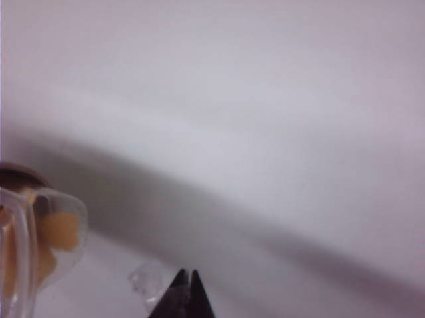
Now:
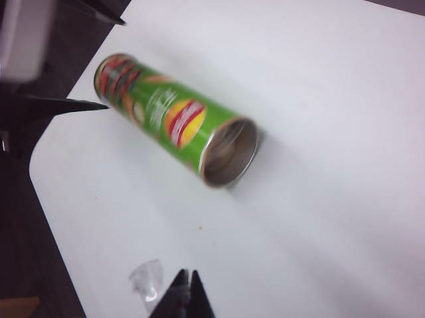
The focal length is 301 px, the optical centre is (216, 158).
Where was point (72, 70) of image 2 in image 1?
out of view
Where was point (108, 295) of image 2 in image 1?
out of view
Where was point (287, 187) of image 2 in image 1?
[134, 148]
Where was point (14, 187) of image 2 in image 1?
out of view
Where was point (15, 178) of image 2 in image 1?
out of view
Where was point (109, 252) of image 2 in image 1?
out of view
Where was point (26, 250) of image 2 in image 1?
out of view
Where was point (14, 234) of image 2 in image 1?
out of view
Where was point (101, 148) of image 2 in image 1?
out of view
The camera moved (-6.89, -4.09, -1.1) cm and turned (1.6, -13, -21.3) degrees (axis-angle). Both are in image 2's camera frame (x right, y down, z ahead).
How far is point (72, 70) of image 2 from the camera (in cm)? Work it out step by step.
In image 1: out of view, so can't triangulate
Depth by eye: about 192.7 cm
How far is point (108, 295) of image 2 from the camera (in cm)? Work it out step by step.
In image 1: out of view, so can't triangulate
Depth by eye: about 34.1 cm
